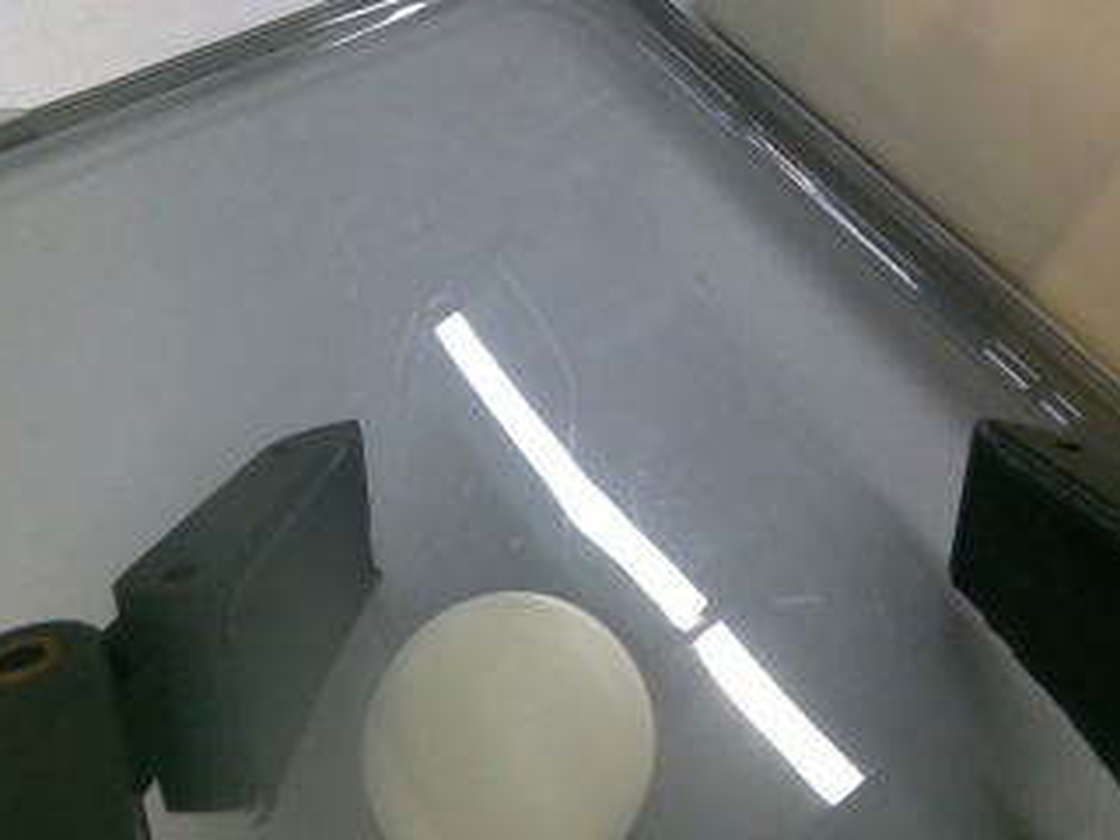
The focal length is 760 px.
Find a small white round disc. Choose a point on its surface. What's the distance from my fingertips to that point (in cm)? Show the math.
Where the fingertips would meet: at (653, 477), depth ≈ 11.2 cm
Small white round disc: at (509, 740), depth ≈ 9.4 cm
Forward = object depth − fingertip depth = 9.4 − 11.2 = -1.8 cm
Right of the fingertips ≈ -1.9 cm
Down from the fingertips ≈ 3.1 cm
Straight-line distance = √(forward² + right² + down²) = √((-1.8)² + (-1.9)² + 3.1²) = 4.1 cm
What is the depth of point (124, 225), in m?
0.140
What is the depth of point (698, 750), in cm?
9.6
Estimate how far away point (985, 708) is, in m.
0.099
